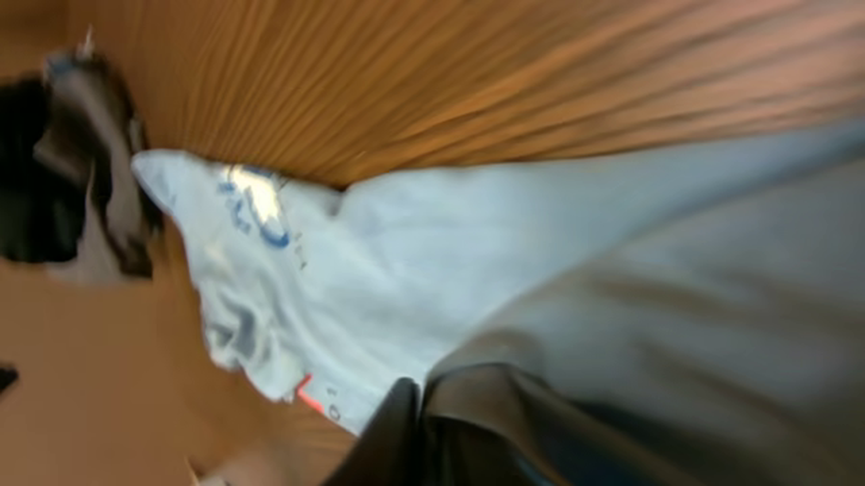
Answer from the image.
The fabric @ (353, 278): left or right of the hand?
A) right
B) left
B
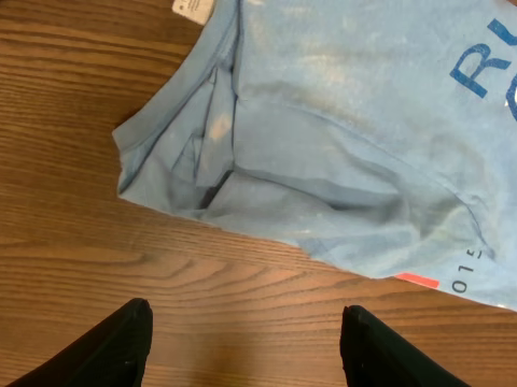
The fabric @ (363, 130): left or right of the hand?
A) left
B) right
B
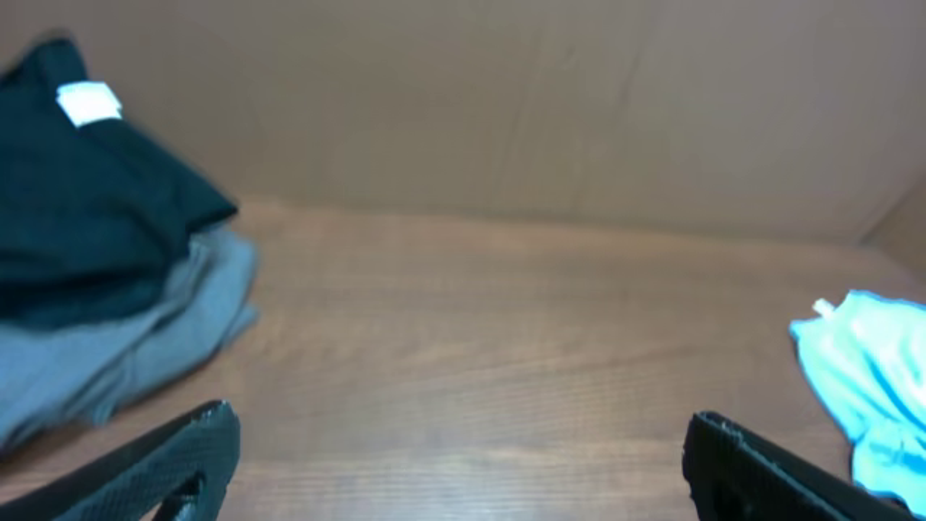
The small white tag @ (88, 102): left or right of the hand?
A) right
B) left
B
